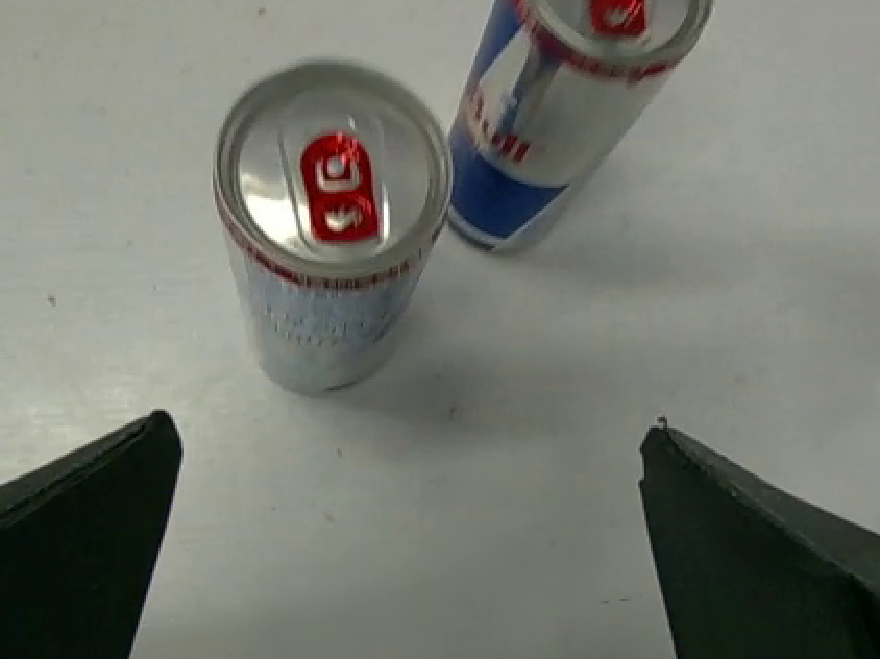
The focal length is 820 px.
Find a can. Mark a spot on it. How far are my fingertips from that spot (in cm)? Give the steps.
Where the fingertips would meet: pixel (406, 442), depth ≈ 14.9 cm
Can: pixel (601, 7), depth ≈ 20.0 cm
Forward = object depth - fingertip depth = 20.0 - 14.9 = 5.1 cm
Right of the fingertips ≈ 4.6 cm
Down from the fingertips ≈ -10.1 cm
Total distance = sqrt(forward^2 + right^2 + down^2) = sqrt(5.1^2 + 4.6^2 + (-10.1)^2) = 12.2 cm
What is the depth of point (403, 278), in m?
0.188
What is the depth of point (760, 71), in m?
0.366
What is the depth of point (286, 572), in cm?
28.1
